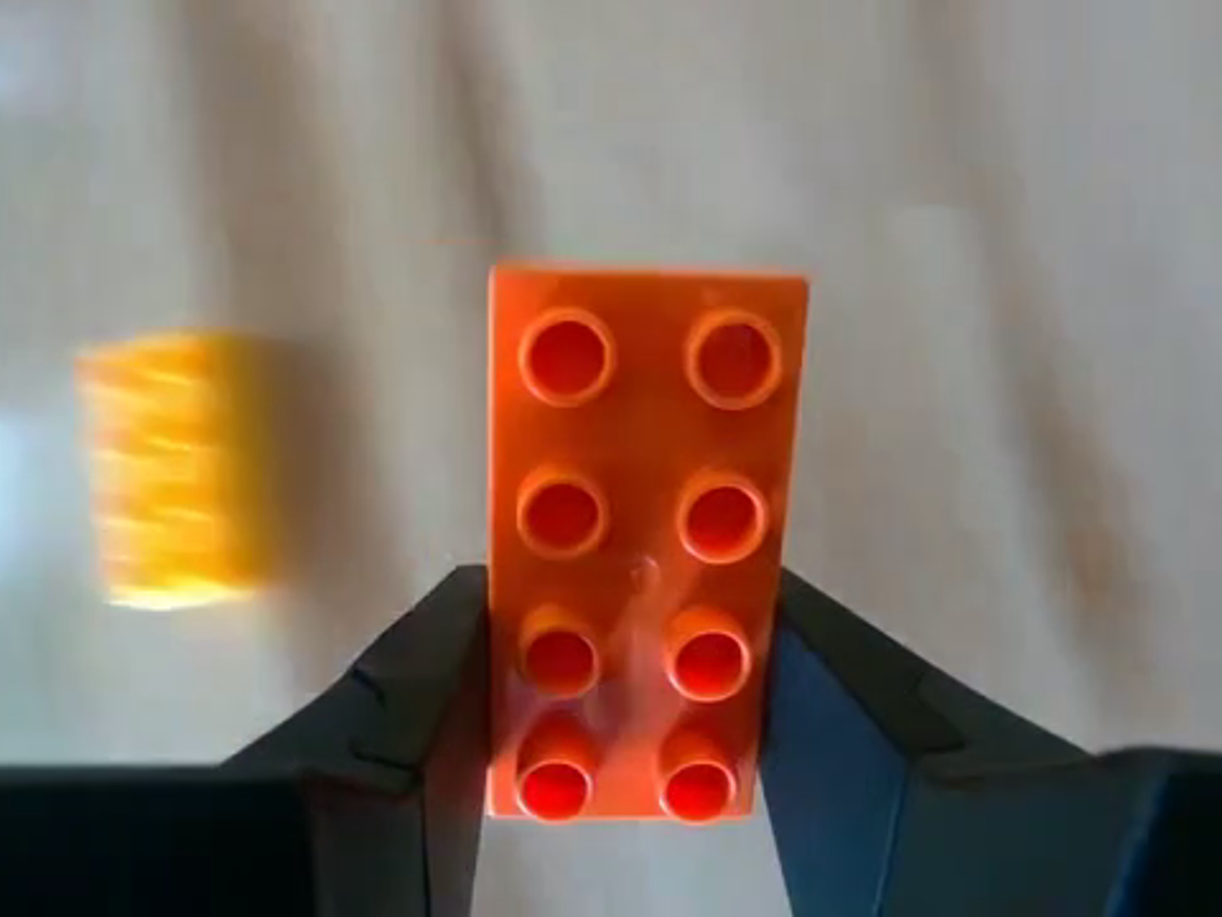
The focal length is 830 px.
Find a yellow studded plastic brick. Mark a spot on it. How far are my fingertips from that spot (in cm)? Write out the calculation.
Where the fingertips would meet: pixel (619, 609), depth ≈ 11.0 cm
Yellow studded plastic brick: pixel (171, 403), depth ≈ 19.4 cm
Forward = object depth − fingertip depth = 19.4 − 11.0 = 8.4 cm
Right of the fingertips ≈ -9.8 cm
Down from the fingertips ≈ -3.4 cm
Distance = √(forward² + right² + down²) = √(8.4² + (-9.8)² + (-3.4)²) = 13.3 cm
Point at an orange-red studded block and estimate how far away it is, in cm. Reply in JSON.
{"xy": [647, 357], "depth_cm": 8.0}
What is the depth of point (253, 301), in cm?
21.3
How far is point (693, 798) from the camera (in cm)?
9.0
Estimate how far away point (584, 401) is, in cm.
8.0
